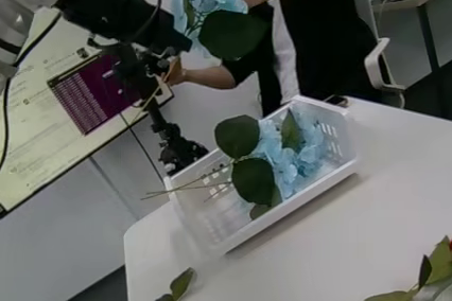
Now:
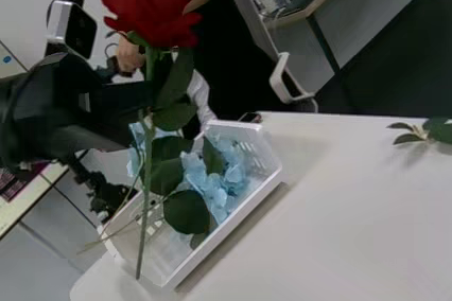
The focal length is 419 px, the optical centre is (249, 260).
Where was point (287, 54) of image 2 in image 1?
[387, 40]
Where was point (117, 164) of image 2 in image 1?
[191, 121]
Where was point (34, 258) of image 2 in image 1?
[96, 194]
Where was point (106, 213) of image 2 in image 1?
[173, 166]
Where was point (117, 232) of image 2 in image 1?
[181, 187]
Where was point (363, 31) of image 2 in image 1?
out of view
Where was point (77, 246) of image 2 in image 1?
[137, 192]
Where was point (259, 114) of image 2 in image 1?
[346, 99]
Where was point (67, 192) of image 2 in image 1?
[141, 137]
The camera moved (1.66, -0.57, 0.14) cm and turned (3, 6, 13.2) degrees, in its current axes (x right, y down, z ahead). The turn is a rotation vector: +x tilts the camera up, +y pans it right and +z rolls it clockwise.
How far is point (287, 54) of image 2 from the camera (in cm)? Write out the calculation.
In image 1: (387, 40)
Lens distortion: small
Without the rotation = (387, 40) rotated by (-3, -6, -13.2) degrees = (289, 52)
Parallax in x = 289 - 287 = 2 px, too small to triangulate
Depth by eye ≈ 162.8 cm
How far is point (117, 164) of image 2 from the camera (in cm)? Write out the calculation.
In image 1: (191, 121)
Lens distortion: small
Without the rotation = (191, 121) rotated by (-3, -6, -13.2) degrees = (119, 164)
Parallax in x = 119 - 117 = 2 px, too small to triangulate
Depth by eye ≈ 238.6 cm
